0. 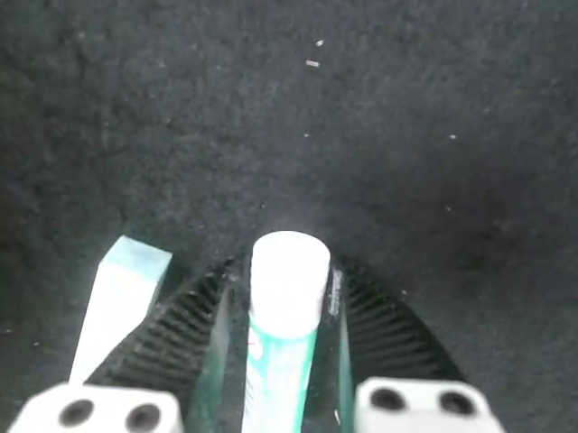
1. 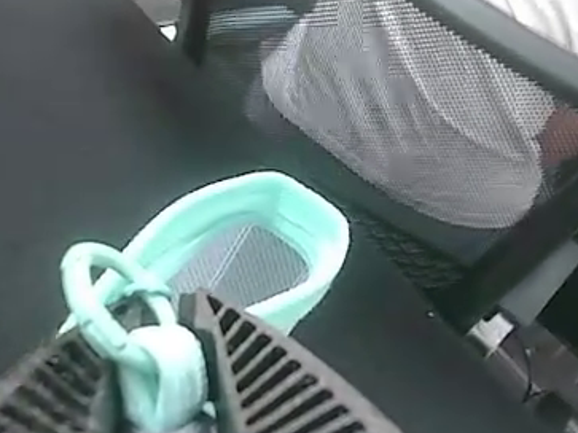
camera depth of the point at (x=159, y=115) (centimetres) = 55
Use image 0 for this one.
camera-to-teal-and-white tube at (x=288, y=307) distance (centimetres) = 12
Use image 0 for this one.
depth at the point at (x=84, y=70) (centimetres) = 10
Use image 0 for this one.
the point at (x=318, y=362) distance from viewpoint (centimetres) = 15
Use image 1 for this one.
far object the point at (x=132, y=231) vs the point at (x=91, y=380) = point at (x=132, y=231)
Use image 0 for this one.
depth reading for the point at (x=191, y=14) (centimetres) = 9
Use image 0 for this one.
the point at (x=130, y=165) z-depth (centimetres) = 11
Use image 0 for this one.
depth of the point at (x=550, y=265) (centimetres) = 12
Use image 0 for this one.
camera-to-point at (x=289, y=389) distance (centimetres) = 14
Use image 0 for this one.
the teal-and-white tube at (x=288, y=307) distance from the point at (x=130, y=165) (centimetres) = 6
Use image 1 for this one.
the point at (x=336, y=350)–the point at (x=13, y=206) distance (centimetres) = 22
